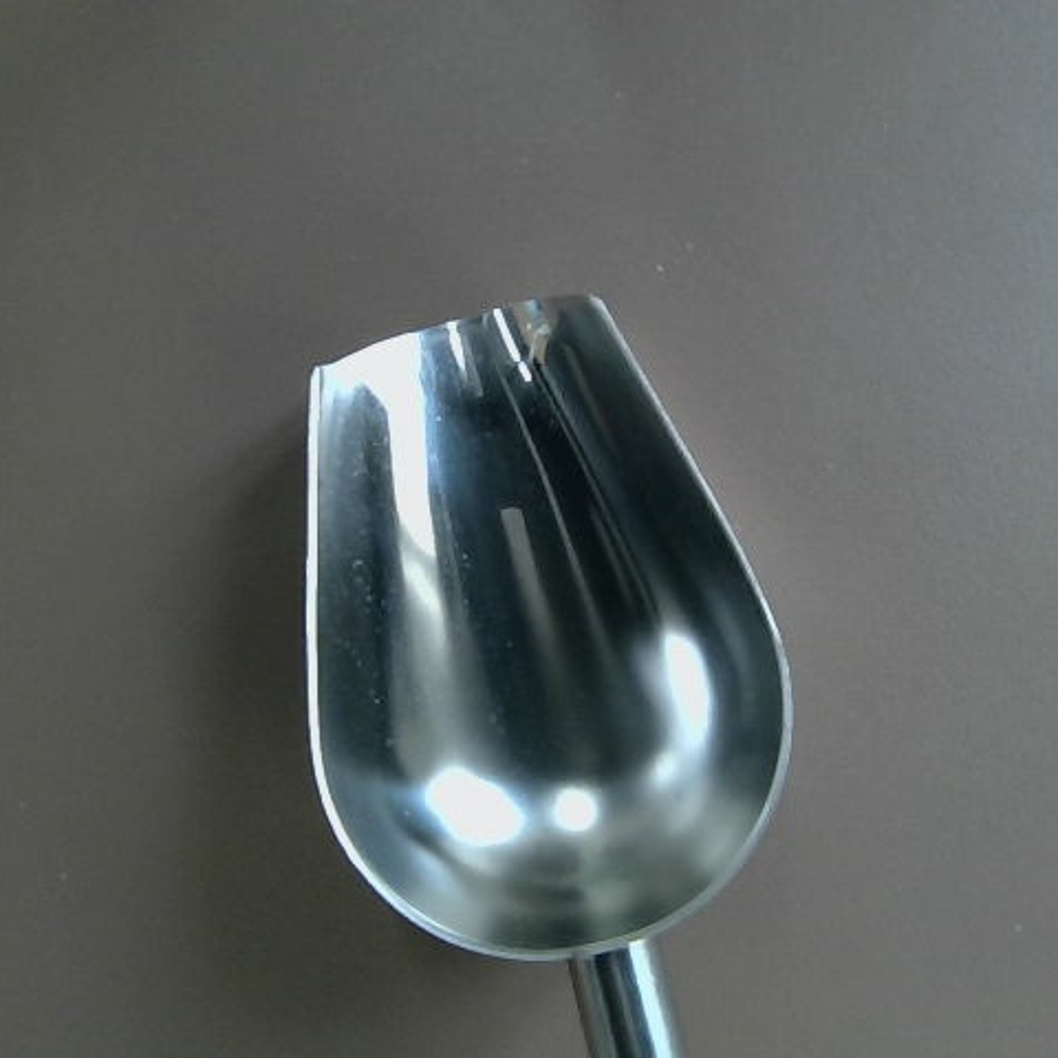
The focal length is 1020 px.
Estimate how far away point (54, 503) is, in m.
0.26
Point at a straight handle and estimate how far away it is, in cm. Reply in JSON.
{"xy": [620, 986], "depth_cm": 22.7}
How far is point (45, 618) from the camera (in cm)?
25.9
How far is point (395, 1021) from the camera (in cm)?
24.3
